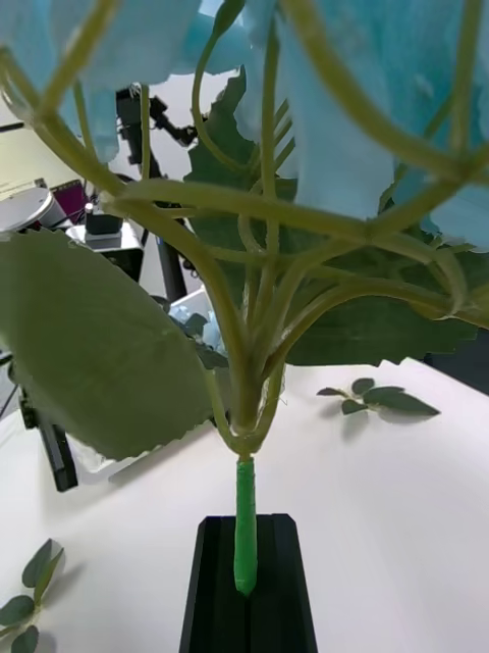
What is the direct line distance between point column 381, row 584 and point column 401, row 422? (Unit: cm)
=> About 20.7cm, straight-line.
What is the direct line distance between point column 164, row 269 and point column 394, row 468? (Unit: cm)
=> About 88.7cm, straight-line.
What is the direct line distance between point column 466, row 589 and point column 394, row 416? (Unit: cm)
=> About 21.9cm, straight-line.
Of the two, point column 187, row 306 and point column 394, row 416, which one is farther back?
=> Point column 187, row 306 is deeper.
Determine whether point column 381, row 584 or point column 164, row 269 is closer to the camera.
=> Point column 381, row 584, it seems.
I'd like the distance from the camera to point column 401, row 422. (Unit: cm)
=> Approximately 52.0cm.
